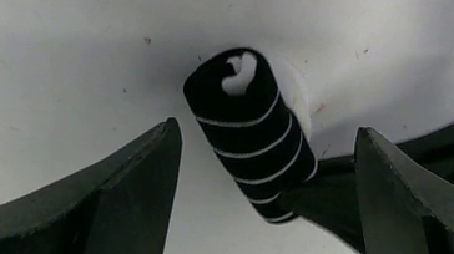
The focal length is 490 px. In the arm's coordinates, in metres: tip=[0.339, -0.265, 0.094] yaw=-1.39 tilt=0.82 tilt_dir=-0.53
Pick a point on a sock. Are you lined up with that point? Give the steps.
Sock: pixel (256, 137)
Where the gripper would land if lowered straight down: (168, 73)
Error right in the image: about 0.023 m
Error up in the image: about -0.024 m
Image right, in the arm's axes = (cos(yaw), sin(yaw)) = (cos(-1.39), sin(-1.39)) = (0.180, -0.984)
Image up, in the arm's axes = (-sin(yaw), cos(yaw)) = (0.984, 0.180)
Move = error right * image right + error up * image up = 0.023 * (0.180, -0.984) + (-0.024) * (0.984, 0.180) = (-0.019, -0.027) m
New position = tip + move = (0.339, -0.265) + (-0.019, -0.027) = (0.320, -0.292) m
Distance to move = sqrt((-0.019)^2 + (-0.027)^2) = 0.033 m
Lined up (within 0.02 m)? 0.033 >= 0.02, so no
